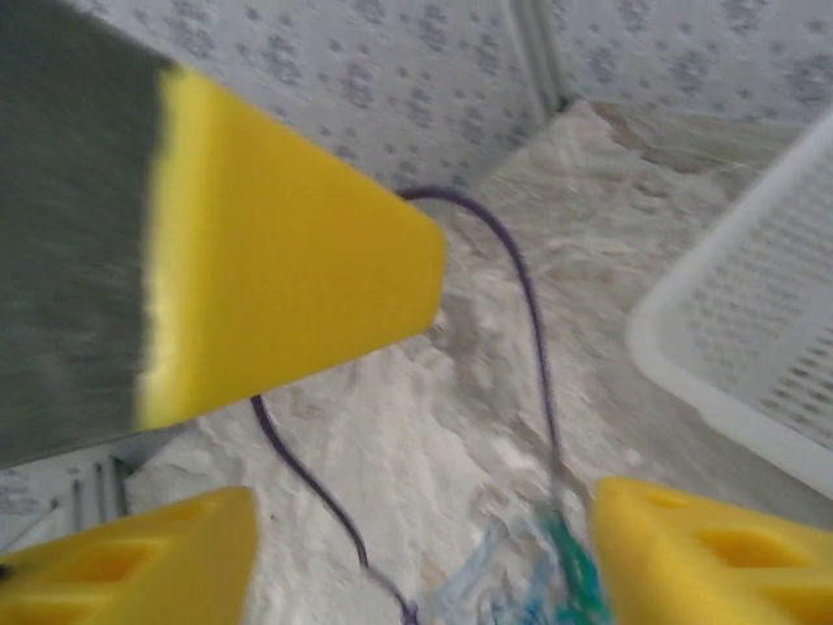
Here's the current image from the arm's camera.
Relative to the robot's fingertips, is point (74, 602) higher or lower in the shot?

Point (74, 602) is lower in the shot.

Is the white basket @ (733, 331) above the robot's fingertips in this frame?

Yes.

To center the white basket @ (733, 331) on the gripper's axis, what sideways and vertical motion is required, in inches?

In gripper coordinates, pointing the fingers straight at the white basket @ (733, 331) calls for a shift of 7.4 inches to the right and 2.6 inches down.

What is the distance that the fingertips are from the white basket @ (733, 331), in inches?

The fingertips are 11.0 inches from the white basket @ (733, 331).

